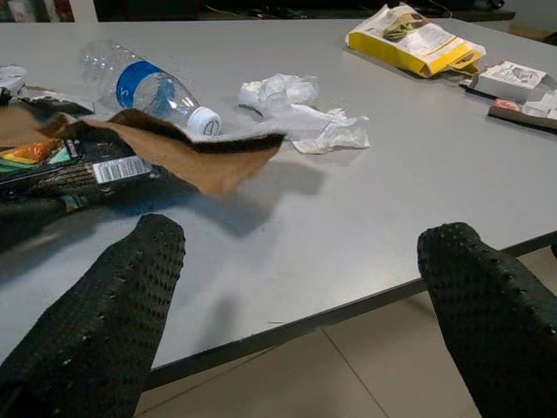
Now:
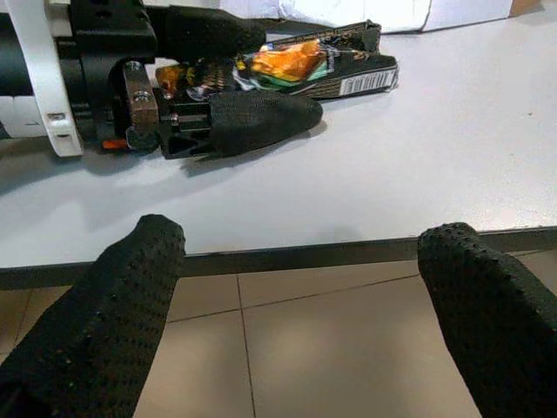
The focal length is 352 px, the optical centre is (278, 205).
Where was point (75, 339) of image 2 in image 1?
on the gripper
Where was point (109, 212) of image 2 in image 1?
out of view
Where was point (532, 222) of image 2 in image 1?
[249, 330]
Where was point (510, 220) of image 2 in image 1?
[233, 333]
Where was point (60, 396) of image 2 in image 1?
on the gripper
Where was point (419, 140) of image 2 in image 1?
hidden
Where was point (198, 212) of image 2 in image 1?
out of view
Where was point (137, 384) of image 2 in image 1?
on the gripper
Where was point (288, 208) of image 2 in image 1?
hidden
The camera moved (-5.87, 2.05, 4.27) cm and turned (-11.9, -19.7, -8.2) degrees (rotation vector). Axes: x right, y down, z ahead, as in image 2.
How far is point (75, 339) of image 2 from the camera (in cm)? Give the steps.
In image 1: it moves with the camera, so can't triangulate
Estimated depth ≈ 5.4 cm
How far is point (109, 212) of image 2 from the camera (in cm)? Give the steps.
In image 1: out of view, so can't triangulate
Estimated depth ≈ 15.0 cm
